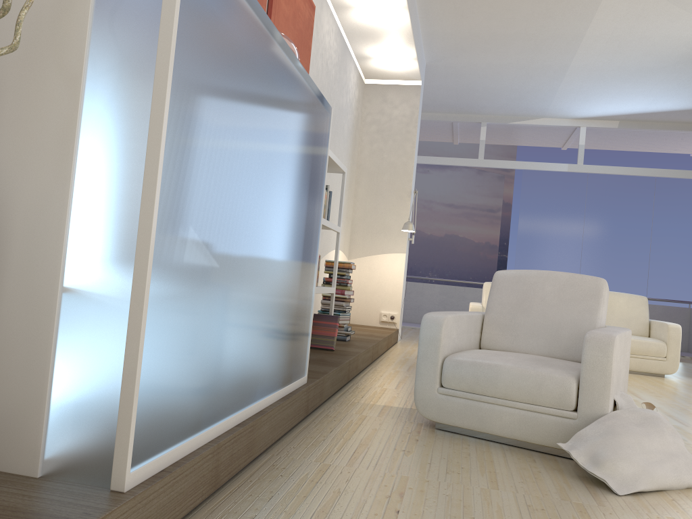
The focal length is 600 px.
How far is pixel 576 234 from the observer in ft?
31.0

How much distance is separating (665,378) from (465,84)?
181 inches

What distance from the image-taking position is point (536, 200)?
9.60 m

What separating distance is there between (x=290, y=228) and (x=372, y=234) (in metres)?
4.96

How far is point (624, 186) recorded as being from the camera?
9.37 m

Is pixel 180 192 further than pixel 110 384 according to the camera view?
Yes

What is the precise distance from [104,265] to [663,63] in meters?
7.45

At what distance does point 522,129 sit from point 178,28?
9.42 meters

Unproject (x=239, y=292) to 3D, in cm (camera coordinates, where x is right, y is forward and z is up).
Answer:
(-35, 198, -11)

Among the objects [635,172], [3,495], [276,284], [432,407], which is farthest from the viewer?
[635,172]

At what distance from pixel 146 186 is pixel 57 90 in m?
0.34

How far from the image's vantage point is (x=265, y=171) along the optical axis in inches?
84.0

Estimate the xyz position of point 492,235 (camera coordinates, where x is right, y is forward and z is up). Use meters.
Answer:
(4.04, 16.45, 0.66)

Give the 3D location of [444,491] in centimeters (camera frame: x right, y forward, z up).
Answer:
(34, 207, -80)

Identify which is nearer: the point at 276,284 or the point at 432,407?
the point at 276,284

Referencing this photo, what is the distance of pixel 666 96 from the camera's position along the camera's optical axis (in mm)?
8111

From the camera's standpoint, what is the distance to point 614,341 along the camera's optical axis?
8.53ft

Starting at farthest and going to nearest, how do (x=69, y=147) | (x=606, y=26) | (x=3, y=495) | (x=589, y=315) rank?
(x=606, y=26)
(x=589, y=315)
(x=69, y=147)
(x=3, y=495)

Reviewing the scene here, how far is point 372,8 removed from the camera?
5.58m

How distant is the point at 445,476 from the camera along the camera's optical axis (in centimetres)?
225

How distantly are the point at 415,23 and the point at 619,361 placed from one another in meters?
4.57

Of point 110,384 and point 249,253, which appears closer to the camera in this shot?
point 110,384

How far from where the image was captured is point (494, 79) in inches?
319
